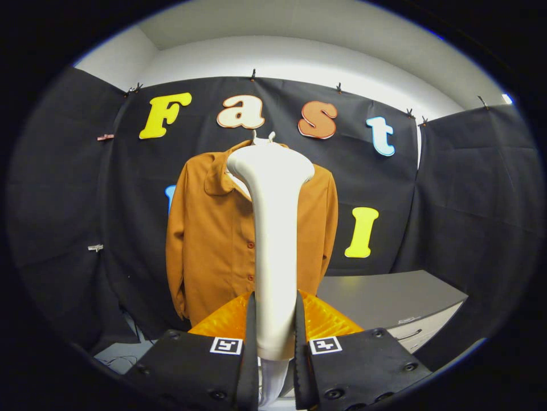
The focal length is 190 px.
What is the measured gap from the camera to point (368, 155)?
862mm

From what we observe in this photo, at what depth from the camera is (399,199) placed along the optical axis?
0.89 m

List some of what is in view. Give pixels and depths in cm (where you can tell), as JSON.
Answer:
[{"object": "brown button-up shirt", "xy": [211, 240], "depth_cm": 42.8}, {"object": "cable", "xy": [129, 358]}, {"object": "white garment steamer", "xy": [273, 228], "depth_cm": 12.6}, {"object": "grey cabinet", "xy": [399, 297], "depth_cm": 39.6}]

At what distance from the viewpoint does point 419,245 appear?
0.84 m

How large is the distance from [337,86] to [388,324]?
49.72 inches

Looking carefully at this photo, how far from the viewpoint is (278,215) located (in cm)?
12.9

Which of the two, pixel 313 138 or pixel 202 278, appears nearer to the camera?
pixel 202 278

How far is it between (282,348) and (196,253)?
15.22 inches

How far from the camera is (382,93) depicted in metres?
0.85

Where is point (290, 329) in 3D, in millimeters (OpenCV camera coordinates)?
(11, 96, 99)

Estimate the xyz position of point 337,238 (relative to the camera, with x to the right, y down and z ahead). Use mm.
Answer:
(322, 189, 892)

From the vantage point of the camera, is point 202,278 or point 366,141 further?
point 366,141

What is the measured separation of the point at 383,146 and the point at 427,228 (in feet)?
1.95

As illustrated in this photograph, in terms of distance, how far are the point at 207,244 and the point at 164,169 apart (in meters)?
0.58

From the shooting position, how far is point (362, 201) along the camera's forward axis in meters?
0.88

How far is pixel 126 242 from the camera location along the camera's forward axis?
759mm

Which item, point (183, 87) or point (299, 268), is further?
point (183, 87)

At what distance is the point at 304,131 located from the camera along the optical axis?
84.5cm
